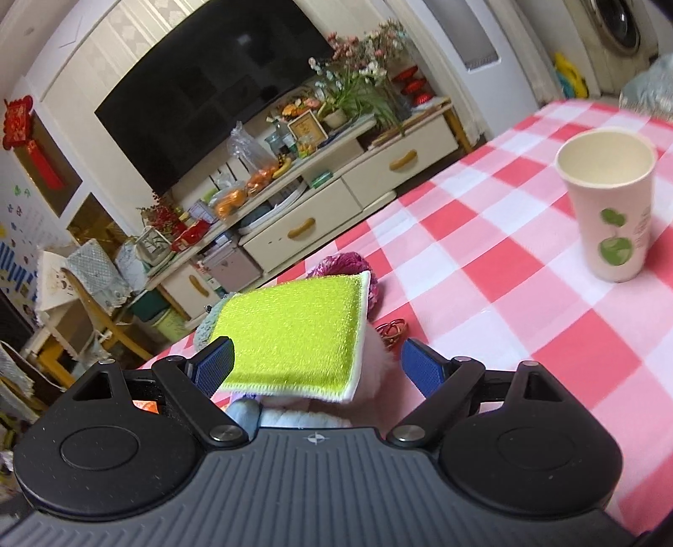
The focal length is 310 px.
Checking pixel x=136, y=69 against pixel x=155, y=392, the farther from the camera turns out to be pixel x=136, y=69.
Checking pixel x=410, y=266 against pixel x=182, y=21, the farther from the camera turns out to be pixel x=182, y=21.
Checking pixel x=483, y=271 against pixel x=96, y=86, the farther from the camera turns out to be pixel x=96, y=86.
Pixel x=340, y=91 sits 1.242 m from the camera.
